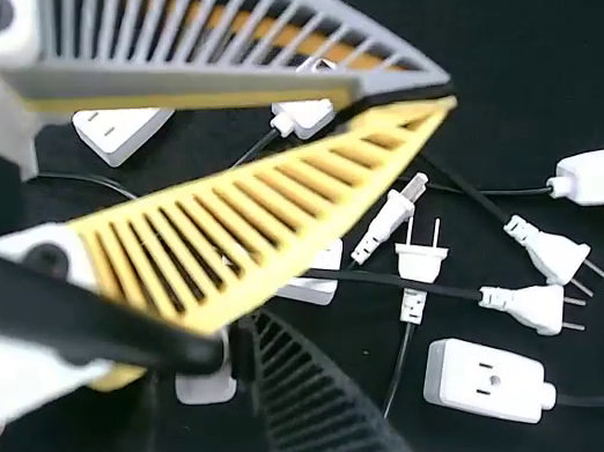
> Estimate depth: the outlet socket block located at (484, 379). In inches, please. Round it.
9 inches
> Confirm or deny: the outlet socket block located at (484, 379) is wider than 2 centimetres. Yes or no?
yes
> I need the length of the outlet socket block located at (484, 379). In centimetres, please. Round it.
6 centimetres
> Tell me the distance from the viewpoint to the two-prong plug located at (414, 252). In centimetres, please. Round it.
26 centimetres
